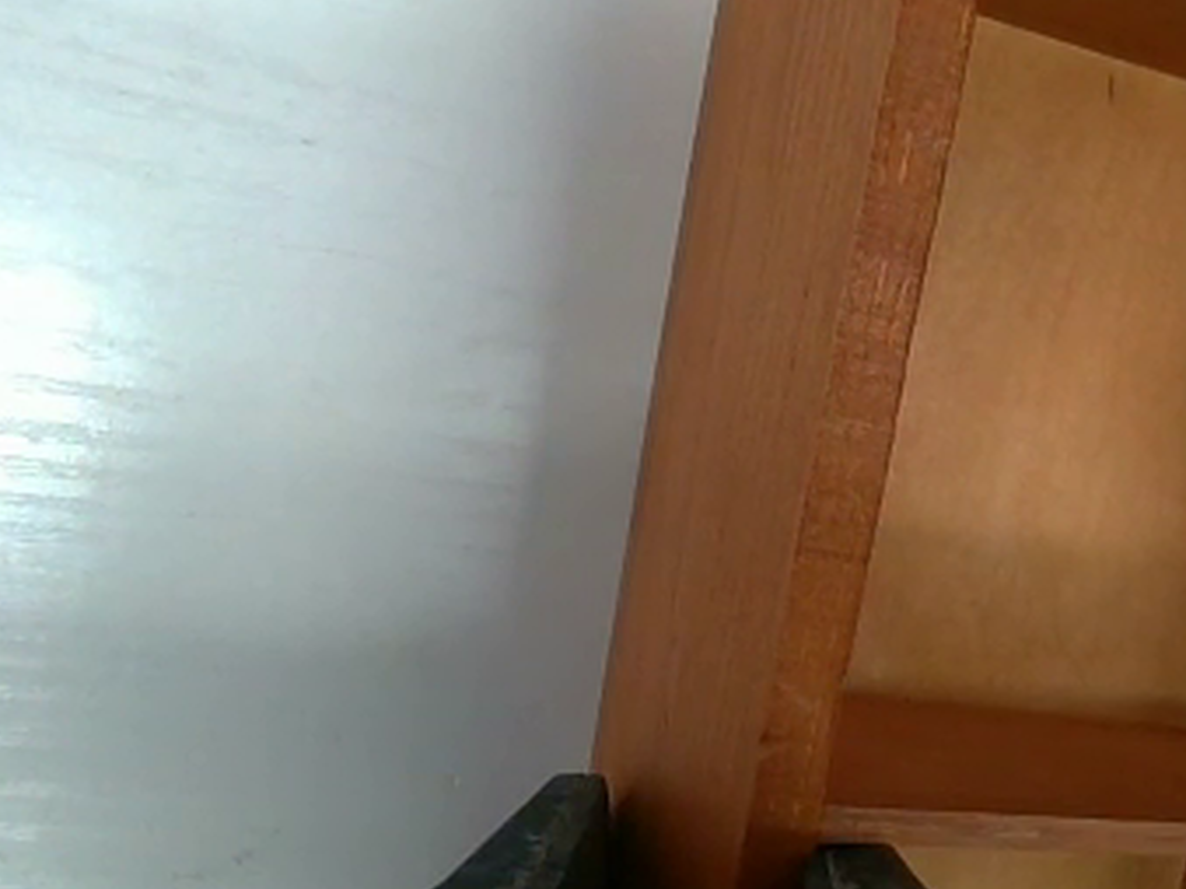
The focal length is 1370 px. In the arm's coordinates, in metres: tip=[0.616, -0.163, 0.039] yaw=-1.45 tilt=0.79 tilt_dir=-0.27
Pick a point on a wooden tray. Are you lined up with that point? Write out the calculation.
Wooden tray: at (715, 320)
Where the gripper would land if lowered straight down: (666, 776)
Gap right in the image ~ -0.002 m
Gap up in the image ~ 0.051 m
Image right, in the arm's axes = (cos(yaw), sin(yaw)) = (cos(-1.45), sin(-1.45)) = (0.121, -0.993)
Image up, in the arm's axes = (-sin(yaw), cos(yaw)) = (0.993, 0.121)
Move = gap right * image right + gap up * image up = -0.002 * (0.121, -0.993) + 0.051 * (0.993, 0.121) = (0.050, 0.008) m
New position = tip + move = (0.616, -0.163) + (0.050, 0.008) = (0.666, -0.155) m
Length of the move = sqrt(0.050**2 + 0.008**2) = 0.051 m
Lined up (within 0.02 m)? 0.051 >= 0.02, so no
